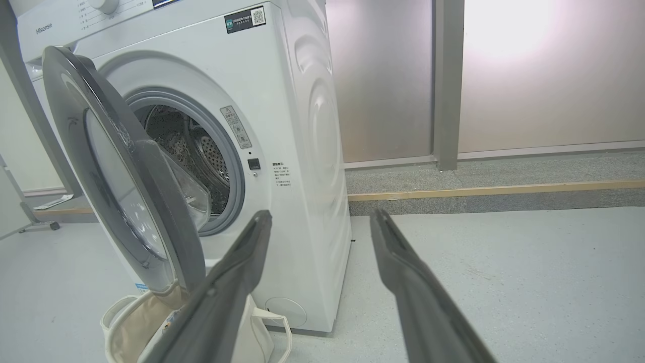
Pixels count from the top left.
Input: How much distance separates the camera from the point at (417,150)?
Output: 136.1 centimetres
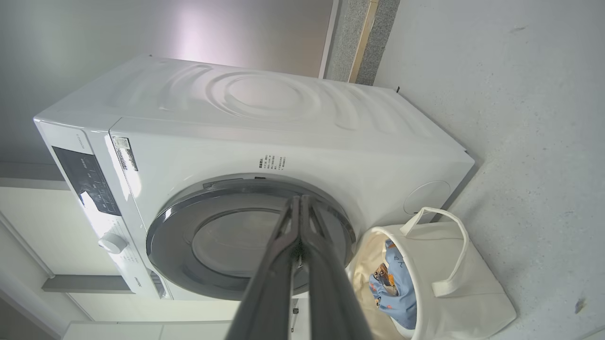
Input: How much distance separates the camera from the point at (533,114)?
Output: 40.8 centimetres
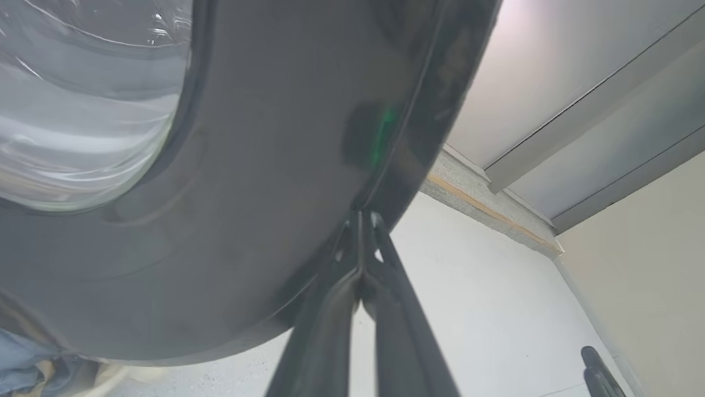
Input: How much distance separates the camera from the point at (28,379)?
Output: 31.5 centimetres
